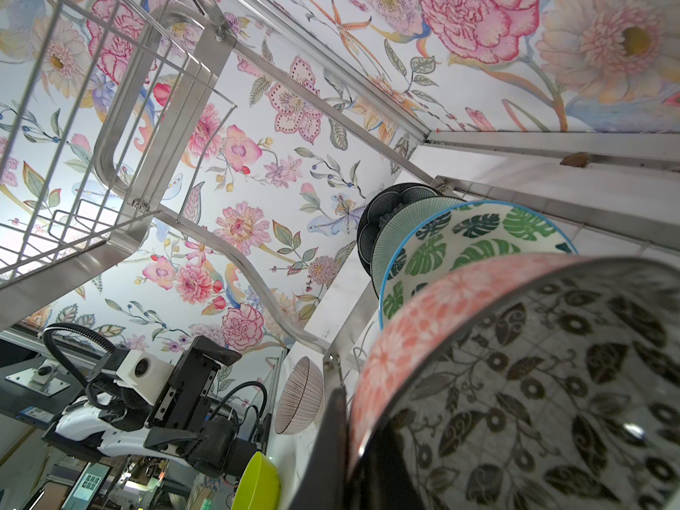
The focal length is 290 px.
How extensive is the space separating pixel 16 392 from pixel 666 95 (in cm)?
132.2

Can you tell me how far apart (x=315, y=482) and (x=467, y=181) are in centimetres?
40.1

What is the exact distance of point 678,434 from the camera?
0.093 meters

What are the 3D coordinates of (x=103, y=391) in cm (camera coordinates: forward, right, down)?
(46.7, -36.3, 19.7)

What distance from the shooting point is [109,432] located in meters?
0.529

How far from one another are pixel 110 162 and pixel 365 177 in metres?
0.568

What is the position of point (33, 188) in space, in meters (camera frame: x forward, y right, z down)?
(0.735, -0.760, -0.157)

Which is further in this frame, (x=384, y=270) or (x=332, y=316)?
(x=332, y=316)

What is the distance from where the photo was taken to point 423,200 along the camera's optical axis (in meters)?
0.232

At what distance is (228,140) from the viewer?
72.3cm

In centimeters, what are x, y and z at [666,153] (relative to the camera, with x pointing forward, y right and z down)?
(20.8, 25.6, -7.4)

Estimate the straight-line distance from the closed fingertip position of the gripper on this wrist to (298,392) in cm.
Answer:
49.1

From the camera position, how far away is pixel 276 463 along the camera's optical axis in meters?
0.572

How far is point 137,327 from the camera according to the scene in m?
0.897

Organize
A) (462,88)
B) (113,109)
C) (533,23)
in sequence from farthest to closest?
1. (462,88)
2. (113,109)
3. (533,23)

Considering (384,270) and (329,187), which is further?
(329,187)

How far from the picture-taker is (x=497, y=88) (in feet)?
1.103

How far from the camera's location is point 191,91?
0.964 ft

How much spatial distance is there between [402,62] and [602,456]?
514 millimetres

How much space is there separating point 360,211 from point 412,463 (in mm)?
725

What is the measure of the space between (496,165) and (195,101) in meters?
0.366

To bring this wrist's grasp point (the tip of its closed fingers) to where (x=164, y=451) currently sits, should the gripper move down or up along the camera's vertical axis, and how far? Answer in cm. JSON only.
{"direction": "down", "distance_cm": 19.0}

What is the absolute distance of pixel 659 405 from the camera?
0.095 meters

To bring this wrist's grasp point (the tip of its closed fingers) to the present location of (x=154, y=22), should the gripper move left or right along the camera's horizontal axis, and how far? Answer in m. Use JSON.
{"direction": "left", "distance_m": 0.172}

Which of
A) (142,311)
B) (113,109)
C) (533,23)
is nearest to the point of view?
(533,23)

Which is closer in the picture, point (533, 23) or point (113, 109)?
point (533, 23)

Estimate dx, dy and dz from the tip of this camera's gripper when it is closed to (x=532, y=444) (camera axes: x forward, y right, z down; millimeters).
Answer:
(21, 76, 27)
